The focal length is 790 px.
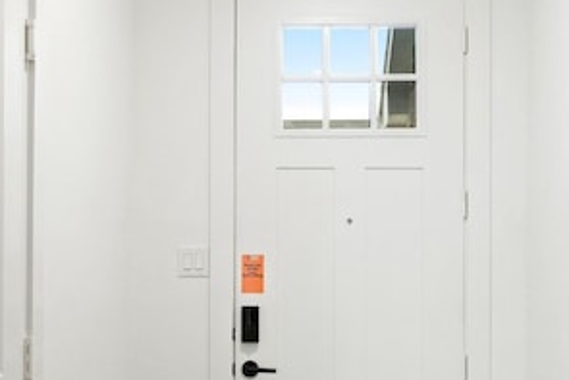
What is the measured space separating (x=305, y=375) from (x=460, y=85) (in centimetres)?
131

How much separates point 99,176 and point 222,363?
907 millimetres

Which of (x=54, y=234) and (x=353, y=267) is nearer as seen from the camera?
(x=54, y=234)

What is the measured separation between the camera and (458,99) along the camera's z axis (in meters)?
3.18

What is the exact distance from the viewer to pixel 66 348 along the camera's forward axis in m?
2.25

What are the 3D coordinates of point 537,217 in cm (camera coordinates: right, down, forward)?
(95, 10, 294)

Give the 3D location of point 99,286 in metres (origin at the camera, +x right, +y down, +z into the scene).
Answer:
(-0.62, 0.32, 2.63)

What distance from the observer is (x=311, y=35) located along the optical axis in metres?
3.27

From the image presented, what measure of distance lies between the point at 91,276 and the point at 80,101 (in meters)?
0.55

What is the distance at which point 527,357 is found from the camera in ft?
9.82

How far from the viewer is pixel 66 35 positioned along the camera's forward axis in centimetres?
237

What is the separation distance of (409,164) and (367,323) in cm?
65

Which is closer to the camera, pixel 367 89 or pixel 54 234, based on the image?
pixel 54 234

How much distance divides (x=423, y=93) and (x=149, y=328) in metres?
1.44

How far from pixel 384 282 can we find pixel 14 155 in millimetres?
1627

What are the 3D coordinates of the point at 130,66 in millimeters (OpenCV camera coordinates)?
(-600, -474, 3153)

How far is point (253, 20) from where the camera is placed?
3.26m

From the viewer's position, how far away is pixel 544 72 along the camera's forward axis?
2.92 metres

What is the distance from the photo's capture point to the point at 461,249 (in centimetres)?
309

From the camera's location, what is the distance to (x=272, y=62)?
3.24m
